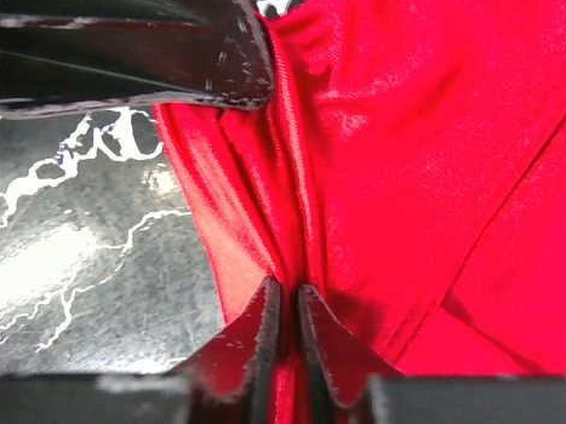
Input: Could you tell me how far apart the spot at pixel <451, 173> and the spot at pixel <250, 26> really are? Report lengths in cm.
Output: 7.2 centimeters
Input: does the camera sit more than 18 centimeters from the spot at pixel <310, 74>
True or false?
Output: false
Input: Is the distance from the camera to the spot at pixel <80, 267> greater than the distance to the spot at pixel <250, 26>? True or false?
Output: true
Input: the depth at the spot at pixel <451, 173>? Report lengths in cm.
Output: 14.0 centimeters
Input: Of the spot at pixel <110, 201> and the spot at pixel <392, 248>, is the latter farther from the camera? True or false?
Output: false
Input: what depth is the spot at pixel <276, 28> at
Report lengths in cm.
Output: 14.0 centimeters
